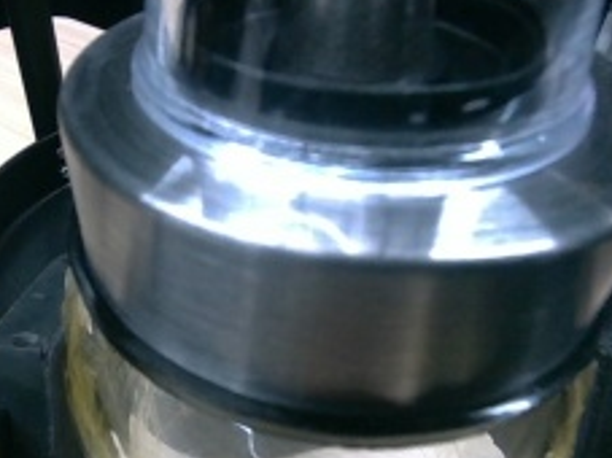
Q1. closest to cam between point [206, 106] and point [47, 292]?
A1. point [206, 106]

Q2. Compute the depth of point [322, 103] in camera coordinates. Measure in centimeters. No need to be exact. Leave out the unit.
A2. 5

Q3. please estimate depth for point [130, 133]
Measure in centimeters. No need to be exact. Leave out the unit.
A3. 5

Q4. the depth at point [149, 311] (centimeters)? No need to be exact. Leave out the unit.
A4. 6

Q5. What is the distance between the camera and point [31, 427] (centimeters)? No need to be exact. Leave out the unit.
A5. 7

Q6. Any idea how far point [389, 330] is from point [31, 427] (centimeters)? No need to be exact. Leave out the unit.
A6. 5

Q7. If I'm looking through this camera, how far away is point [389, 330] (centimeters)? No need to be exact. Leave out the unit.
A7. 5

